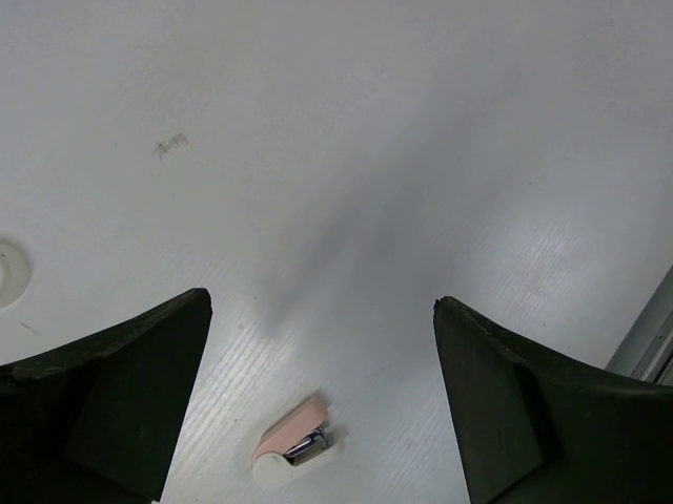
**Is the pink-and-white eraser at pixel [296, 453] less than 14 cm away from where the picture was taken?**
no

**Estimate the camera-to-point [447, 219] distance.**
33.0 cm

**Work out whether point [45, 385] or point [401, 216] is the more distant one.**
point [401, 216]

